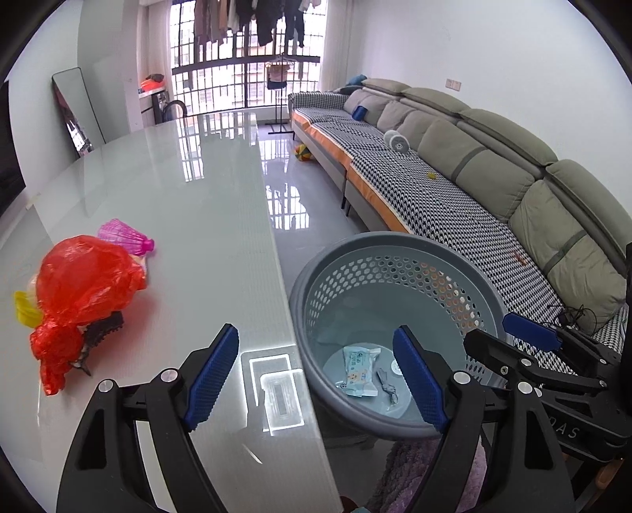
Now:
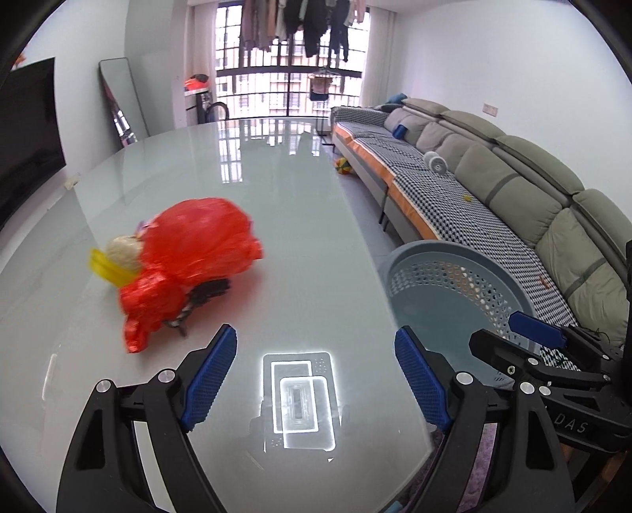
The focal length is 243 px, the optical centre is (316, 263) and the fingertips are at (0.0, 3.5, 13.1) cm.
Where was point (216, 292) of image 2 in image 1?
[107, 330]
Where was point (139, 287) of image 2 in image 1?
[38, 336]
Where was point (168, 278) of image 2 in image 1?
[57, 325]
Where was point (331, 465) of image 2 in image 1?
out of view
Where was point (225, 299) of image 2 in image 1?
[125, 331]
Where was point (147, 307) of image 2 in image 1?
[47, 354]
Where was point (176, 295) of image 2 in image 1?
[72, 337]
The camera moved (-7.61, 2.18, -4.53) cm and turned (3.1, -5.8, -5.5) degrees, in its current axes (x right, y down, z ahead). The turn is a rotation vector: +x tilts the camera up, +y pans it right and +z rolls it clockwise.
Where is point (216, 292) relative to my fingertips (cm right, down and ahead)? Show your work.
In image 1: (107, 330)
Lens distortion: too large to triangulate
Estimated depth ≈ 20.1 cm
Right of the camera ≈ -8.8 cm
Down from the camera ≈ 2.6 cm
Offset = (right, down, depth) − fingertips = (-8.8, 2.6, 20.1) − (0.0, 3.5, 13.1) = (-8.8, -0.9, 7.0) cm
If I closed now, would that point be between the fingertips? no
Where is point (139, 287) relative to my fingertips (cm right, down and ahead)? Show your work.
In image 1: (38, 336)
Lens distortion: too large to triangulate
Estimated depth ≈ 14.5 cm
Right of the camera ≈ -13.1 cm
Down from the camera ≈ 1.8 cm
Offset = (right, down, depth) − fingertips = (-13.1, 1.8, 14.5) − (0.0, 3.5, 13.1) = (-13.1, -1.7, 1.4) cm
If I closed now, would that point be between the fingertips? no
